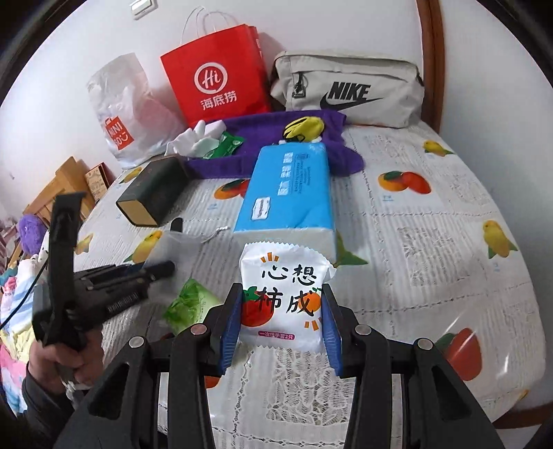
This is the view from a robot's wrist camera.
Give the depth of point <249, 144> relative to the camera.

0.402 m

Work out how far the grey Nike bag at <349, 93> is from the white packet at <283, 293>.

0.435 m

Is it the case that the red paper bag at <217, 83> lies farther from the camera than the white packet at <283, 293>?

yes

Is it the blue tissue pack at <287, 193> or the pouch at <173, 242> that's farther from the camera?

the pouch

